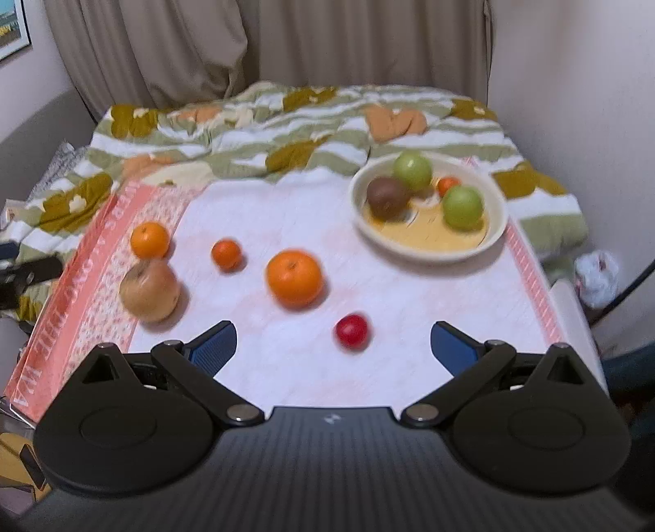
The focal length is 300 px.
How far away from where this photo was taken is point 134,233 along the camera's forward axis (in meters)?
0.351

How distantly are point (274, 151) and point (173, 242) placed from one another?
0.551m

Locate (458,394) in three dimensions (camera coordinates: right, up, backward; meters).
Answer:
(0.030, -0.034, -0.062)

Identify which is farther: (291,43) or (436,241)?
(291,43)

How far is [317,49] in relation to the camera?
1224mm

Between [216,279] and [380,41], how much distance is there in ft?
4.432

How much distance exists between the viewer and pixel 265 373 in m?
0.264

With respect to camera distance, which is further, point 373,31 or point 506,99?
point 373,31

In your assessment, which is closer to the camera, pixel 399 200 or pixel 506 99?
pixel 399 200

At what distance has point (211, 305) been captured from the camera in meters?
0.320

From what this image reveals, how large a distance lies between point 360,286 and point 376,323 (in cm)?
4.7

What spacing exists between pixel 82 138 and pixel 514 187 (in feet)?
6.290

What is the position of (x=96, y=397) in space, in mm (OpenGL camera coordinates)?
(-54, -34, -49)

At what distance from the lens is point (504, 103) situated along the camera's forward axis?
3.431 feet

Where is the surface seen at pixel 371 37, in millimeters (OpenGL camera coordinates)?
(185, 982, -1147)

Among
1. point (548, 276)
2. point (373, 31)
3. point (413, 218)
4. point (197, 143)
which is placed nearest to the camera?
point (413, 218)

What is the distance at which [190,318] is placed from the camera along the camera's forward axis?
12.19 inches

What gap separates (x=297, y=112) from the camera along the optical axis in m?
1.071

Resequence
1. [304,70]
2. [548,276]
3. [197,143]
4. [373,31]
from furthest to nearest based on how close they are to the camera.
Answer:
[304,70], [373,31], [197,143], [548,276]

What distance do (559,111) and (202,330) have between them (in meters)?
1.098

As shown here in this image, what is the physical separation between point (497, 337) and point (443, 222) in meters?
0.161

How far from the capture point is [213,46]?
1.059 metres

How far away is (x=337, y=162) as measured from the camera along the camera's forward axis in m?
0.744
